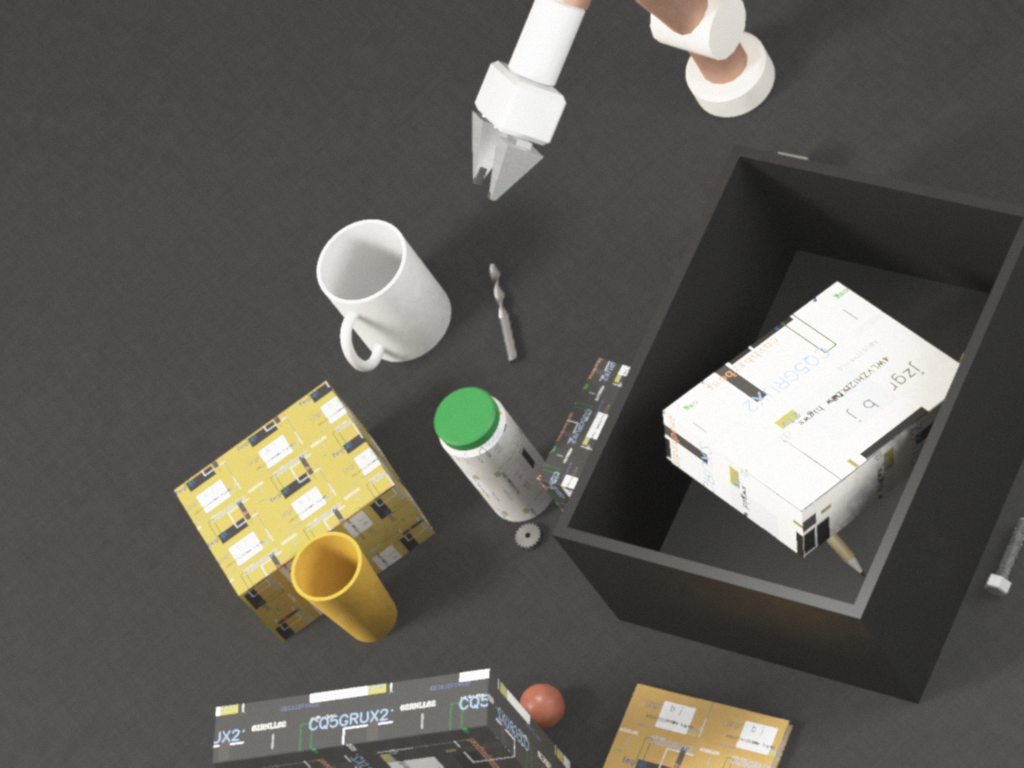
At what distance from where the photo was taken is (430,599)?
3882 mm

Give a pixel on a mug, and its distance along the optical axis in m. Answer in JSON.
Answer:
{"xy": [382, 294], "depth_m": 3.929}

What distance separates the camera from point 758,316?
387.9 centimetres

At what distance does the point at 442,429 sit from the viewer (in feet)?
12.395

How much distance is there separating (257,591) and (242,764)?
0.805ft

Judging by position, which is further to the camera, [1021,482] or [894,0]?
[894,0]

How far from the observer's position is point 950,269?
380.7 centimetres

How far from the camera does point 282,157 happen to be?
419.6cm

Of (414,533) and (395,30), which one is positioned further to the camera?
(395,30)

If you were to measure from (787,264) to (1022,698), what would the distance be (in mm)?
508

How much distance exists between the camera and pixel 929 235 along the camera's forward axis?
12.338ft

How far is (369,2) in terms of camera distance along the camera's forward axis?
4.251 m

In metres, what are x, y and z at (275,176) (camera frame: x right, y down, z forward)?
(-0.232, -0.203, 4.187)

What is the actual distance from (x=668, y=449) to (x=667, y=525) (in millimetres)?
142

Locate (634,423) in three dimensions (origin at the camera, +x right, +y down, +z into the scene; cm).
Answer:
(10.7, 3.4, 372.3)

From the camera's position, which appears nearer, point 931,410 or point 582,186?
point 931,410

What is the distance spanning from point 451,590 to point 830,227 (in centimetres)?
47.5

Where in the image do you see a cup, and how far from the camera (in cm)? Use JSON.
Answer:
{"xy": [344, 586], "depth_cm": 388.2}

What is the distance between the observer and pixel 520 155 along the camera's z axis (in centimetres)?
368.8
